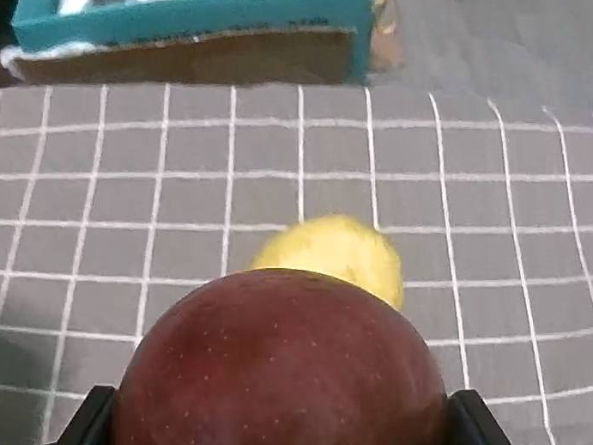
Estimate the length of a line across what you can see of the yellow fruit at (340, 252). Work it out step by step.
Real size ≈ 5.4 cm
Edges: (275, 234), (401, 270)
Size in the image = √((401 - 275)² + (270 - 234)²) = 131 px
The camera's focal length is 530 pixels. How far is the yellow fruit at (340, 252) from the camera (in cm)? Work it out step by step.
Depth = focal length · real size / size in the image = 530 · 5.4 / 131 = 21.8 cm
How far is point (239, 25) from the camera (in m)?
0.457
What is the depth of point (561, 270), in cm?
27.1
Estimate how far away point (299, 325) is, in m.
0.087
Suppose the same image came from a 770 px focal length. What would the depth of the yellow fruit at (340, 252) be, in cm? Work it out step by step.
Depth = focal length · real size / size in the image = 770 · 5.4 / 131 = 31.7 cm
